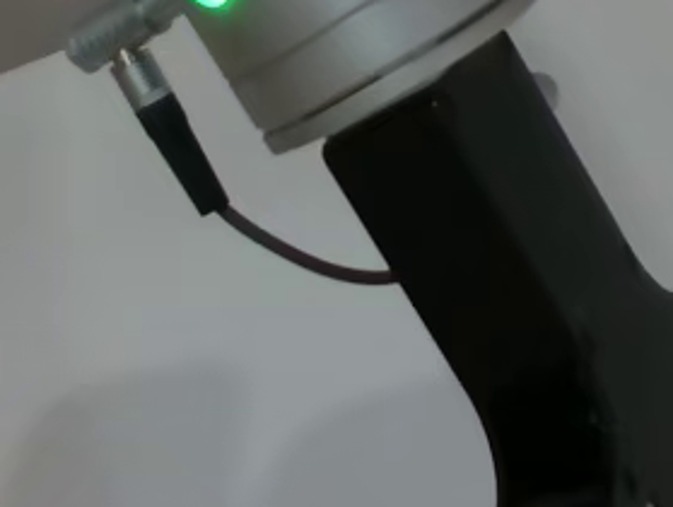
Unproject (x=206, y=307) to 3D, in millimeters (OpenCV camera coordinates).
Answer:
(-52, 22, 589)

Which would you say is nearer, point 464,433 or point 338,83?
point 338,83

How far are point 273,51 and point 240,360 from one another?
0.300 metres

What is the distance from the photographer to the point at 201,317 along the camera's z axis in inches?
23.09

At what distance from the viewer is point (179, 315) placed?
0.592 metres

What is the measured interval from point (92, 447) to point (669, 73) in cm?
27.2

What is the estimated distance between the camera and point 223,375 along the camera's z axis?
1.841 feet

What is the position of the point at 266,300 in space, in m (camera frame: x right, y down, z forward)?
(-0.028, 0.019, 0.580)

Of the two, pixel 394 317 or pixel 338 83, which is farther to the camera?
pixel 394 317

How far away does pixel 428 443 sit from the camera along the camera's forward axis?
508mm

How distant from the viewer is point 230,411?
54.8 centimetres

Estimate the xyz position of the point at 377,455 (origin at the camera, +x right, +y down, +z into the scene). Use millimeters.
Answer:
(14, 70, 512)

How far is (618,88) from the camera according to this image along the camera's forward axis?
592 mm

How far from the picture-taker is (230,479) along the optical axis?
0.527 m

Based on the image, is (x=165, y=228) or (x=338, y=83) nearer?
(x=338, y=83)

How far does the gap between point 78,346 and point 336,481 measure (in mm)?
143

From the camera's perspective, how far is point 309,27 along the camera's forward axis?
10.66 inches

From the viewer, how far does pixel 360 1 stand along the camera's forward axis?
26.9 centimetres

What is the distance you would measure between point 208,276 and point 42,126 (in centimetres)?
16.0

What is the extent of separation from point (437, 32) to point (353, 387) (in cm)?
27.9

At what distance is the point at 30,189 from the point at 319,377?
206 millimetres
